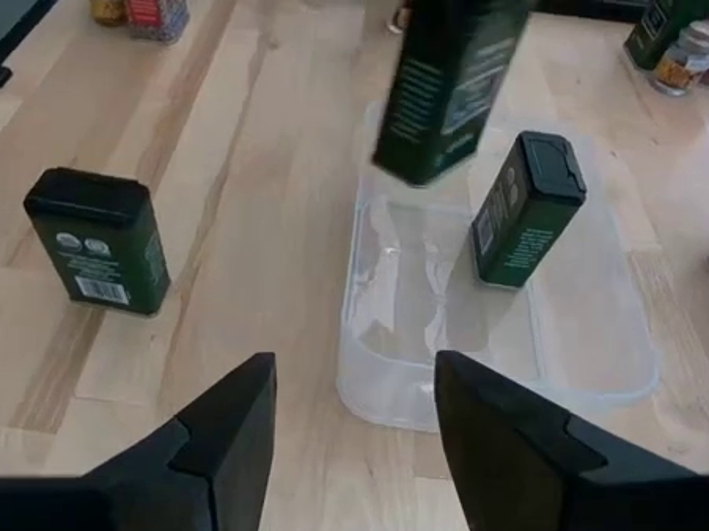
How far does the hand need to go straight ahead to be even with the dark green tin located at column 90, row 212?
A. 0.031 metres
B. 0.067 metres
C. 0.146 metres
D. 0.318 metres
C
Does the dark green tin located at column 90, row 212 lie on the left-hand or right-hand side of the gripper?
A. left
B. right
A
